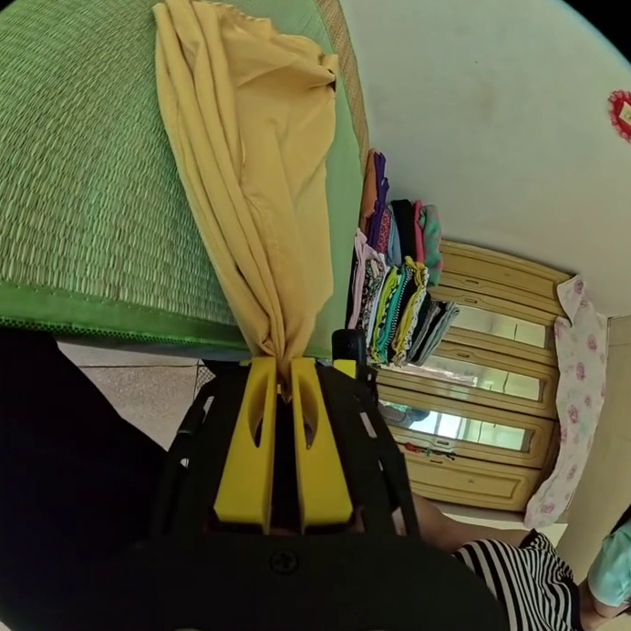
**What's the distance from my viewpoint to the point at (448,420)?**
Approximately 2.05 m.

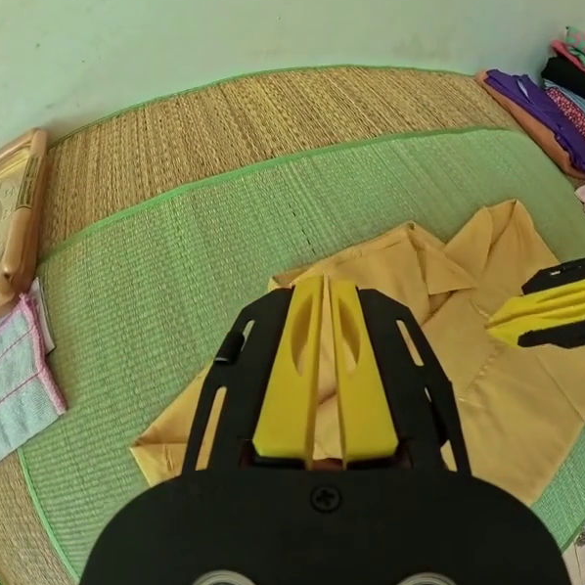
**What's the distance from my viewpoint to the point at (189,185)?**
Approximately 0.44 m.

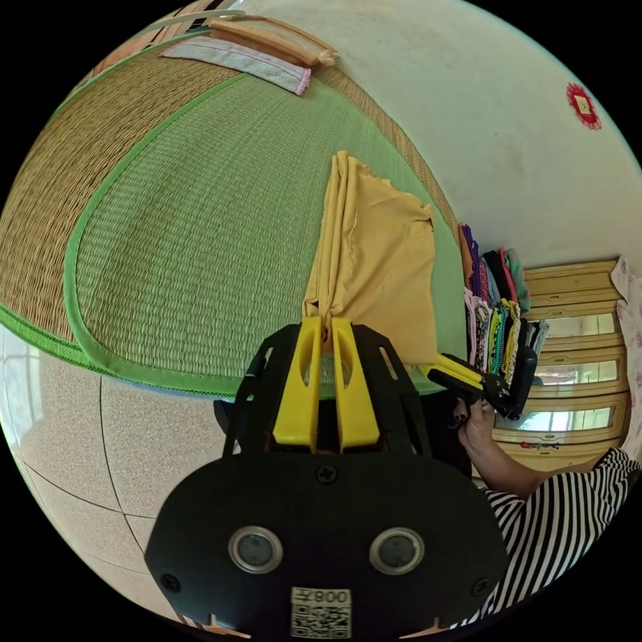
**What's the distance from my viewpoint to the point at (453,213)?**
Approximately 1.21 m.

